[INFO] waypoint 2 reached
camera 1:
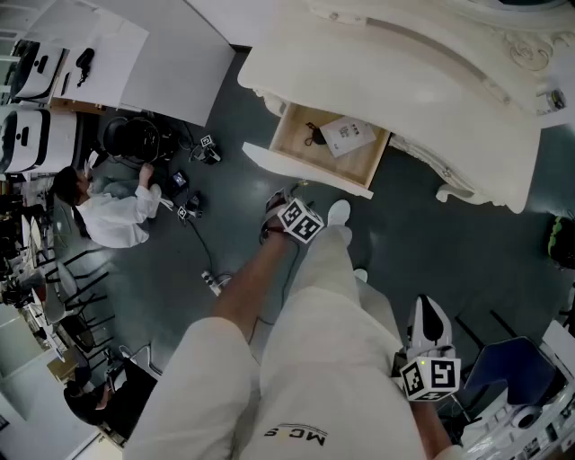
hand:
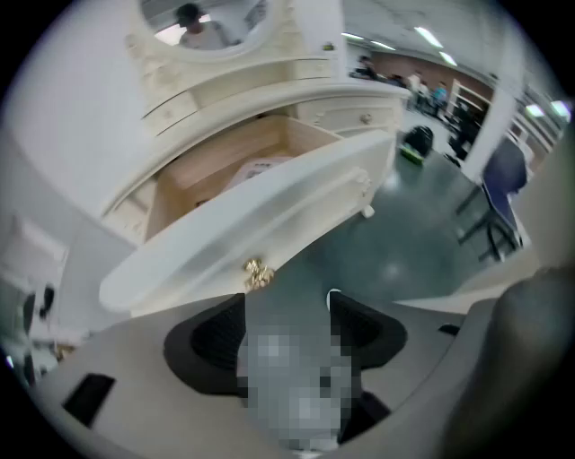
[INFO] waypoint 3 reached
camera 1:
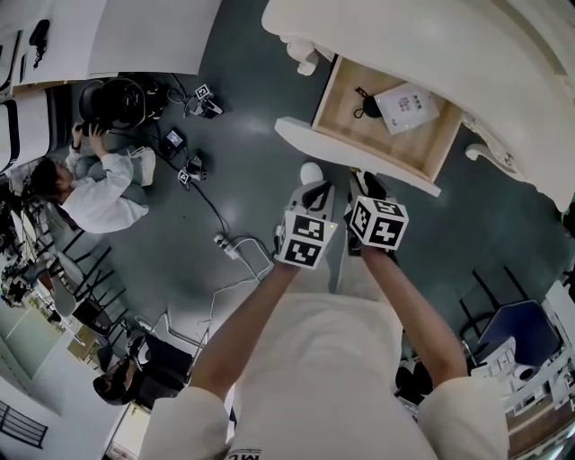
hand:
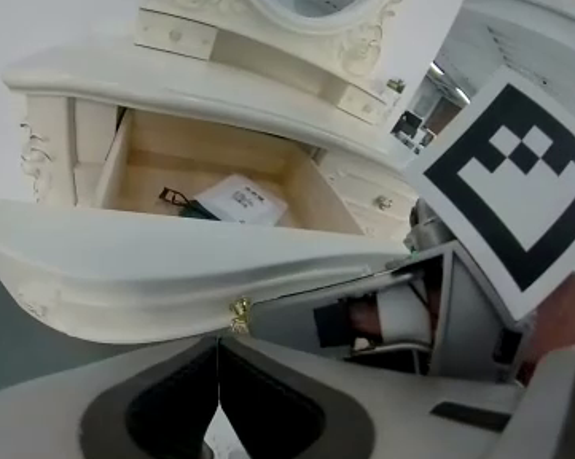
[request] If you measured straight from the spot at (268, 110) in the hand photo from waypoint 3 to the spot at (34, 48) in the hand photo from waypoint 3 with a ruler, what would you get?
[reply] 66.2 centimeters
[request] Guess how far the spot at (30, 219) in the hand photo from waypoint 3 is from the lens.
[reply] 8.7 centimeters
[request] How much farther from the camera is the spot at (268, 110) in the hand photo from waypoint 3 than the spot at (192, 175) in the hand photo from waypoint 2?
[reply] 6.7 centimeters
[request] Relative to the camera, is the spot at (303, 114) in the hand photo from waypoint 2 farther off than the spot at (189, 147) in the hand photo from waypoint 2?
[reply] yes
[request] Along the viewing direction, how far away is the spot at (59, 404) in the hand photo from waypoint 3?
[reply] 3.7 centimeters
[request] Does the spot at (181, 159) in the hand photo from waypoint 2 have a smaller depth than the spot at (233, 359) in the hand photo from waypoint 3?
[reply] no
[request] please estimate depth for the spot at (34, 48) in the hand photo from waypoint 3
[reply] 29.5 centimeters
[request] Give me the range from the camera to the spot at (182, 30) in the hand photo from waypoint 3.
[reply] 37.2 centimeters
